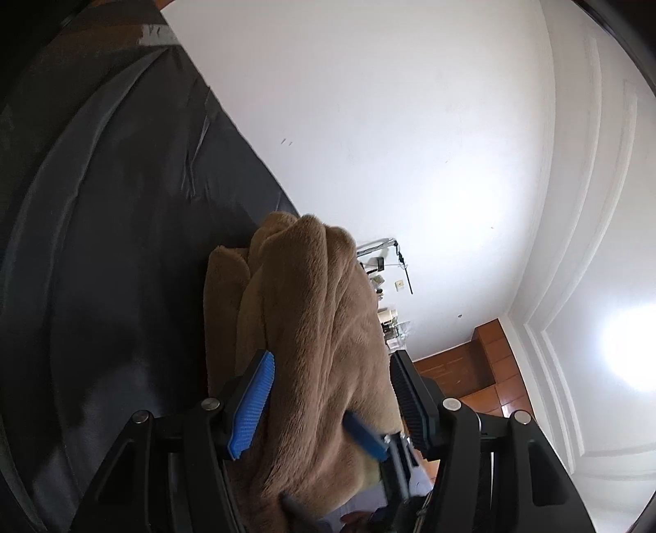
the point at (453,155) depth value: 59.1 in
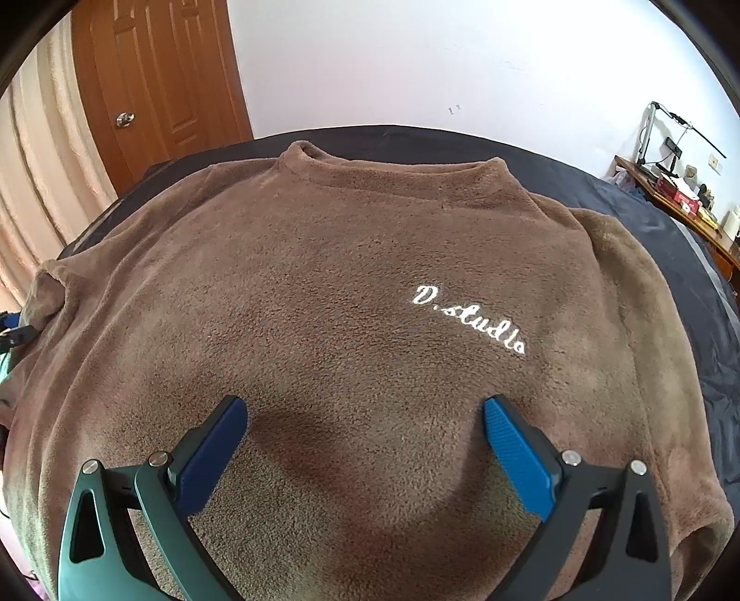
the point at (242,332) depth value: 5.3 in
